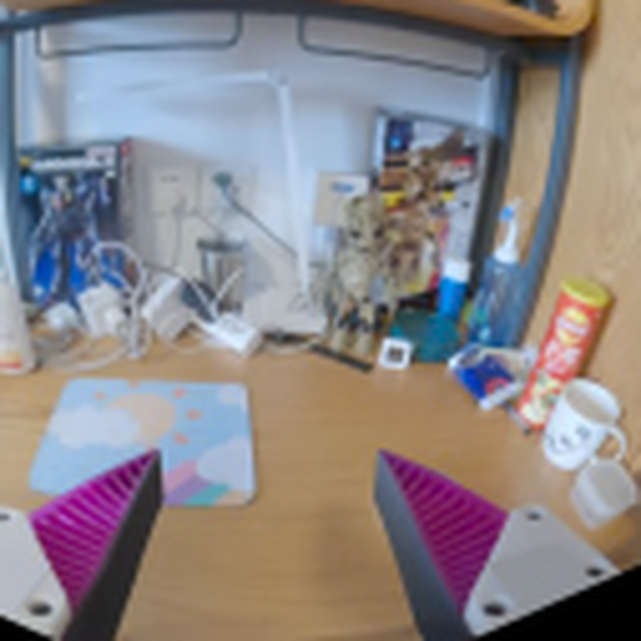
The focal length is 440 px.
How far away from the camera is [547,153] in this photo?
617 mm

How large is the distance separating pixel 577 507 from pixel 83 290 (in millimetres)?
827

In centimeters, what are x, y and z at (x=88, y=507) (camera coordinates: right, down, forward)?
(-6.4, 5.5, 10.5)

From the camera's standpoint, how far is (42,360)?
1.903 feet

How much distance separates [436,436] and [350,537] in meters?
0.197

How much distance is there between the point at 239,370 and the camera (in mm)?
635

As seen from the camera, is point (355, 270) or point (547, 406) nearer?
point (547, 406)

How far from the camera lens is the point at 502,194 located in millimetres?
757

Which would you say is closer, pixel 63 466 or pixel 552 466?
pixel 63 466

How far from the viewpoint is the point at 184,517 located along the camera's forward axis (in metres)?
0.408

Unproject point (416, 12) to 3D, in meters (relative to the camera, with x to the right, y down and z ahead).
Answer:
(0.148, -0.416, 0.490)

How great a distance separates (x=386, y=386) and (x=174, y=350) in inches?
12.84

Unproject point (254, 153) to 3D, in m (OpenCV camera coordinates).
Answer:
(-0.106, -0.279, 0.699)

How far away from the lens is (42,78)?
558mm

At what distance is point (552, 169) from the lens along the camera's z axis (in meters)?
0.574

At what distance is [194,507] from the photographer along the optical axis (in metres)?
0.422

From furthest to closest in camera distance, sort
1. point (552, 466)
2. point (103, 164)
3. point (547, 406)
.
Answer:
point (103, 164) → point (547, 406) → point (552, 466)

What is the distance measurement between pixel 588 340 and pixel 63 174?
80.1 cm

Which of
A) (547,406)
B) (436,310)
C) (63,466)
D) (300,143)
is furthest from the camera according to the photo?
(436,310)

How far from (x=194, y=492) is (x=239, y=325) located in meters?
0.285

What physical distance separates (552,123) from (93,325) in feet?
2.691

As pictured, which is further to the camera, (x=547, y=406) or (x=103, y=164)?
(x=103, y=164)

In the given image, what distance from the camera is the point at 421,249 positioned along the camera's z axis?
759mm
